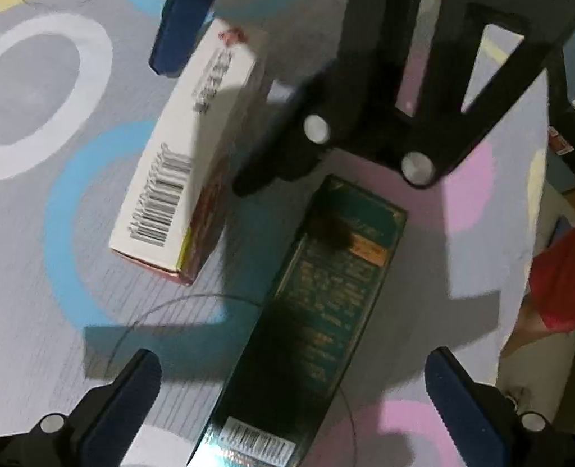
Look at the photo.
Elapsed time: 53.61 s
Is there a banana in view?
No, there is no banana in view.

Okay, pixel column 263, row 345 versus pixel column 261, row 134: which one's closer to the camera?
Pixel column 263, row 345

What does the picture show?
A black gripper is over two small boxes, one dark green and one mostly white, on a grey surface patterned with coloured circles.

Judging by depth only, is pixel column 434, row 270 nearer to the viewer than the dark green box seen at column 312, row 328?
No

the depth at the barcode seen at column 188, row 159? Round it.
About 11 cm

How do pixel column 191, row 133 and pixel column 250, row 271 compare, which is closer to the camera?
Pixel column 191, row 133

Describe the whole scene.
Two long, narrow boxes with barcodes lie on a grey surface printed with blue, pink, white and yellow rings. Black gripper parts come in from the top and the bottom corners. Something red is partly visible at the right edge.

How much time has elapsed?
53.61 s

